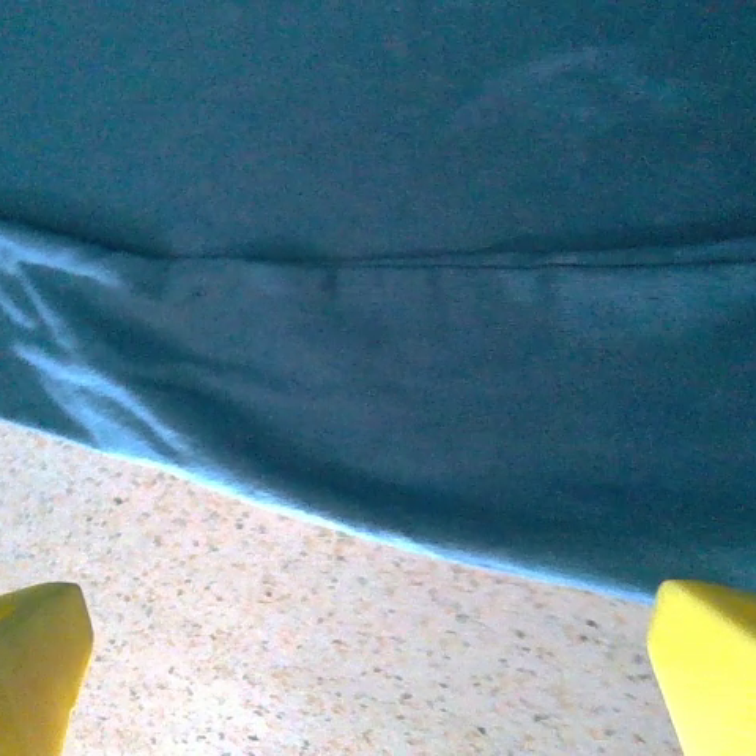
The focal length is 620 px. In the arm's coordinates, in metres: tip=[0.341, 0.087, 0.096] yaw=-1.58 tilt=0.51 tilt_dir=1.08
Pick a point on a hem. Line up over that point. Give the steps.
Hem: at (403, 410)
Where the gripper would land: (505, 449)
Error right in the image ≈ -0.030 m
Error up in the image ≈ 0.008 m
Image right, in the arm's axes = (cos(yaw), sin(yaw)) = (cos(-1.58), sin(-1.58)) = (-0.009, -1.000)
Image up, in the arm's axes = (-sin(yaw), cos(yaw)) = (1.000, -0.009)
Move = error right · image right + error up · image up = -0.030 · (-0.009, -1.000) + 0.008 · (1.000, -0.009) = (0.008, 0.030) m
Goal = tip + move = (0.341, 0.087) + (0.008, 0.030) = (0.349, 0.117) m
Distance to move = √(0.008² + 0.030²) = 0.031 m
Lined up before the move (within 0.02 m)? 0.031 ≥ 0.02, so no
